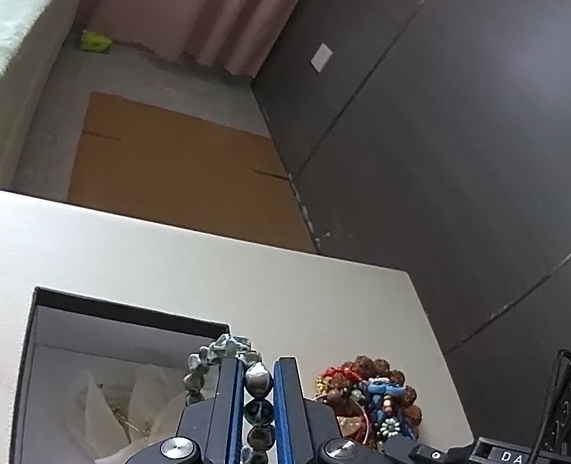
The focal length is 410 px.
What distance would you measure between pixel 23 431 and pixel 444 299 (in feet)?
2.521

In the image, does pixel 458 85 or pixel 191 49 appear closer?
pixel 458 85

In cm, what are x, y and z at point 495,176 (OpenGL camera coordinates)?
(41.2, 11.4, -71.4)

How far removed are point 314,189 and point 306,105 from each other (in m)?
0.324

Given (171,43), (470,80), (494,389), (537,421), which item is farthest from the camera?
(171,43)

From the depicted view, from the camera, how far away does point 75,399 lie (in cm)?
18.6

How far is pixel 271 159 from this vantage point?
1.383 metres

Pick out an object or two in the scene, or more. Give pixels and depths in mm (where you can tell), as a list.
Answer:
- green bead bracelet [259,412]
- open box [122,328]: 193 mm

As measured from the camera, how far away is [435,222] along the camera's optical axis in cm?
82.8

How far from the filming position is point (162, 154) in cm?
110.3

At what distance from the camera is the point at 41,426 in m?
0.165

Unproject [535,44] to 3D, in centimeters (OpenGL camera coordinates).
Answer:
(51.3, 38.9, -64.7)

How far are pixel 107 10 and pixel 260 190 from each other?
926 mm

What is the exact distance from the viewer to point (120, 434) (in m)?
0.180

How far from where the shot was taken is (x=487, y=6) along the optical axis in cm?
75.2

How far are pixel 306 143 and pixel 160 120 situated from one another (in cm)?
47.2

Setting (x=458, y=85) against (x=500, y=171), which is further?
(x=458, y=85)

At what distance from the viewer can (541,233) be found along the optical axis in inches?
24.26
